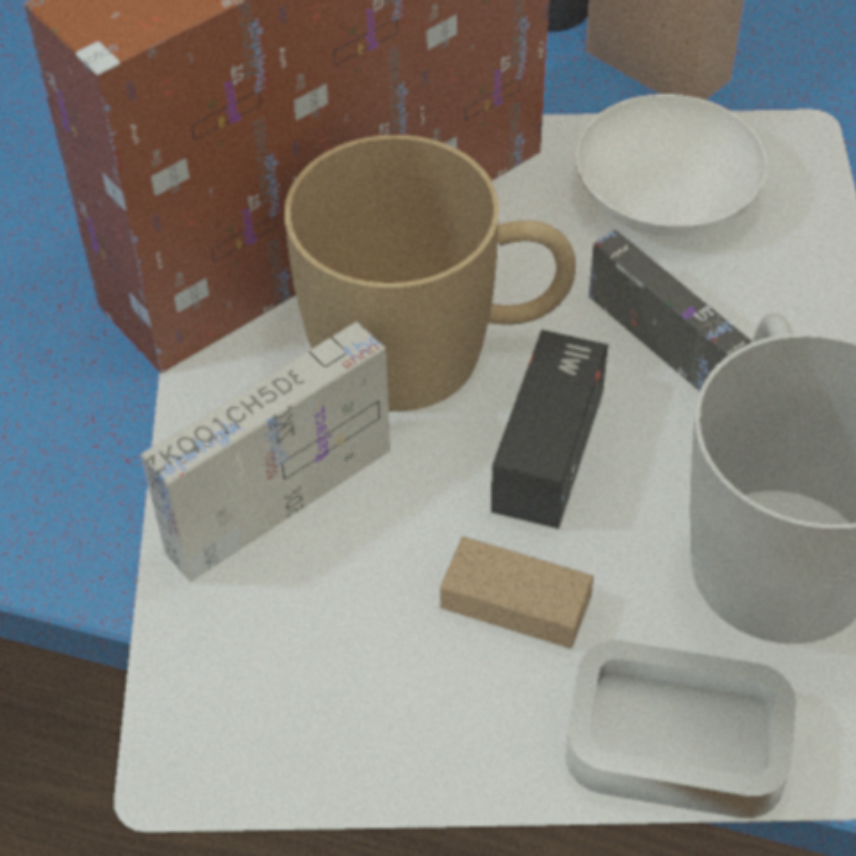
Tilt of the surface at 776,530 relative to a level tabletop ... 88°
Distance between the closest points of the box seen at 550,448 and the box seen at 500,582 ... 2.7 cm
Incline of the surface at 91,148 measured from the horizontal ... 90°
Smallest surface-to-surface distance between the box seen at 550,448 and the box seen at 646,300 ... 3.6 cm
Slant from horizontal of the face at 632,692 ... 0°
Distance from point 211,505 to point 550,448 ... 15.1 cm
